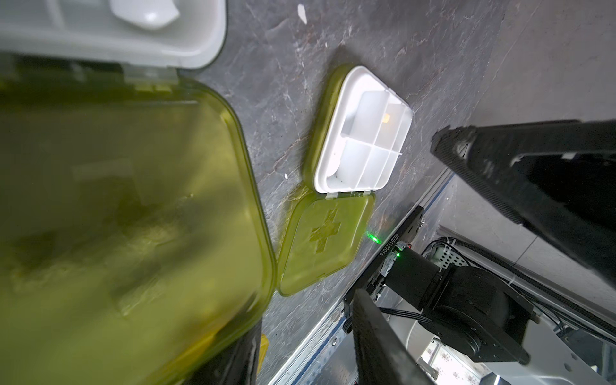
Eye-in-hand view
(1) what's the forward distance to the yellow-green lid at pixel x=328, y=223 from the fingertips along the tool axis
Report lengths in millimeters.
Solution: I'd say 72 mm.
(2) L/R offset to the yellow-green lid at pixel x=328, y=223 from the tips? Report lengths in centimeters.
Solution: Maybe 1.6 cm to the right.
